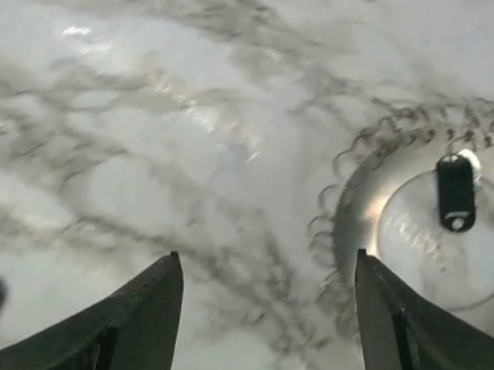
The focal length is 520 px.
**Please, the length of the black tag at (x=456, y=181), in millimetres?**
46 millimeters

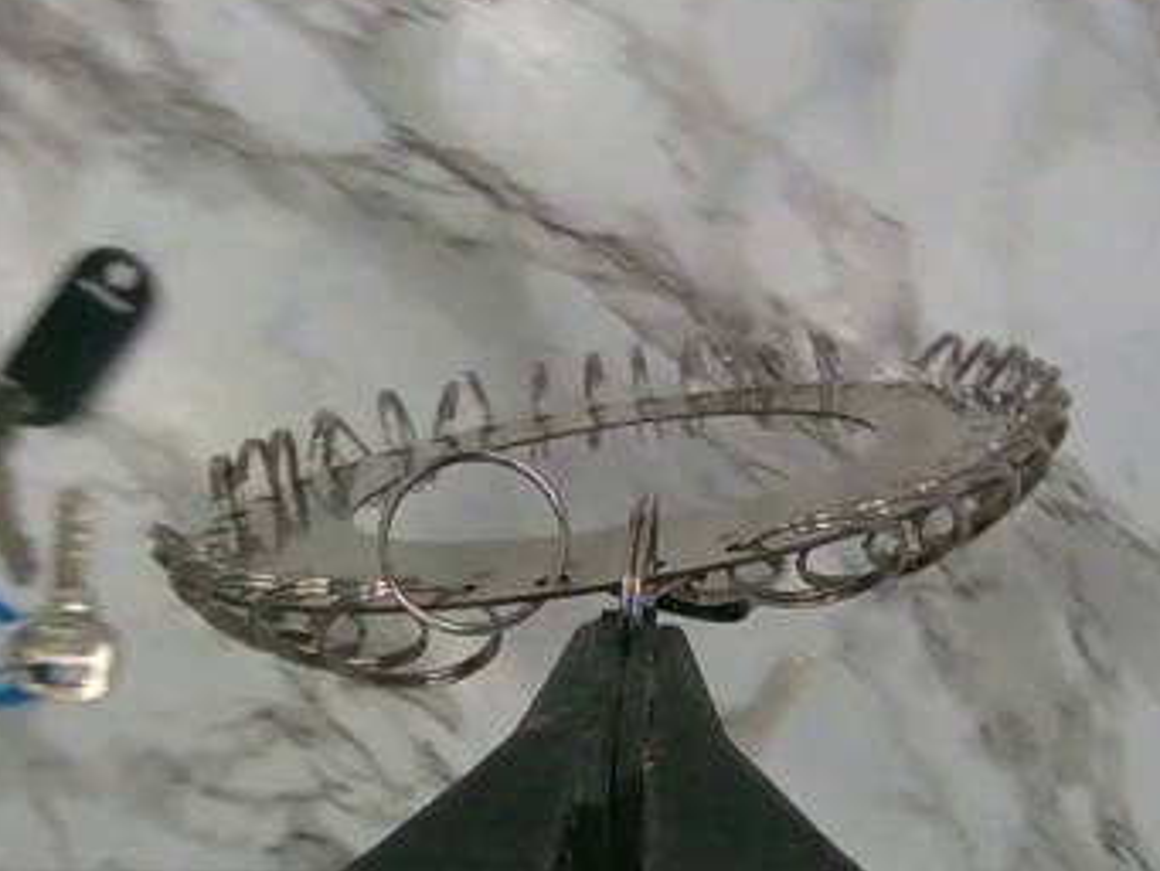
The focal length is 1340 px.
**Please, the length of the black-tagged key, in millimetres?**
44 millimeters

